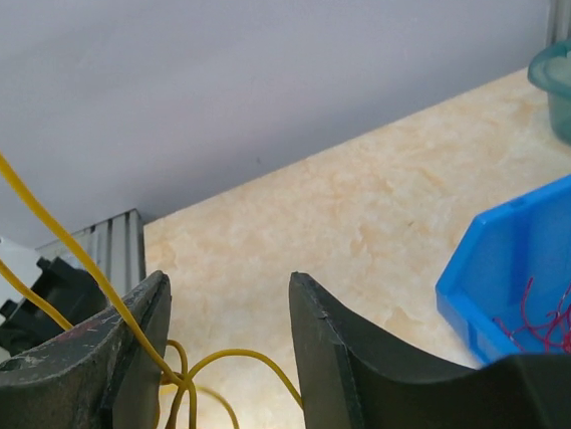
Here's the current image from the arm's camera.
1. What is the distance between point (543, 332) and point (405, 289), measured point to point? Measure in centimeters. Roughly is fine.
11 cm
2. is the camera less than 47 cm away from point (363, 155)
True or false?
false
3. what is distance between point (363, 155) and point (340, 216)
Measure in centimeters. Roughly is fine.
13 cm
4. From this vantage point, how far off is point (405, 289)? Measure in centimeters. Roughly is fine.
43 cm
